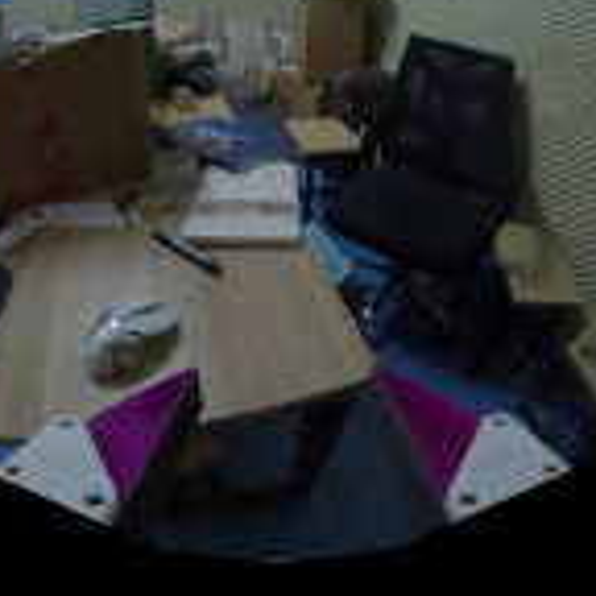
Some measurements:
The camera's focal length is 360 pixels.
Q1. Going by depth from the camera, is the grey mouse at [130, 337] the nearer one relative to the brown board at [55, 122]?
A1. Yes.

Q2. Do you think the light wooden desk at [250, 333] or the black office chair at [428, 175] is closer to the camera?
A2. The light wooden desk.

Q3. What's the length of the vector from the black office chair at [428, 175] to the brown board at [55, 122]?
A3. 1256 mm.

